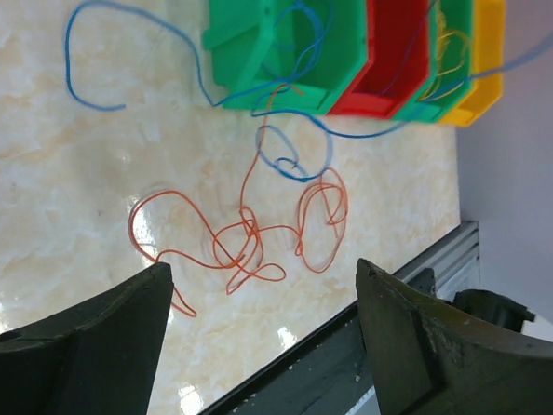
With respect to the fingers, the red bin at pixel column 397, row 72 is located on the right.
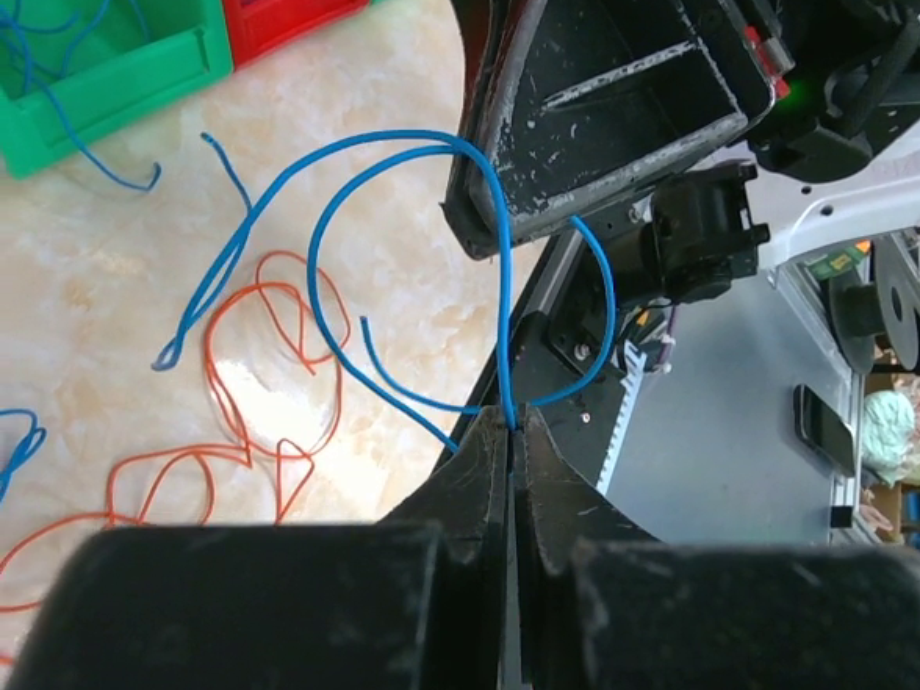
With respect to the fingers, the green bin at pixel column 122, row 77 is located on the left.
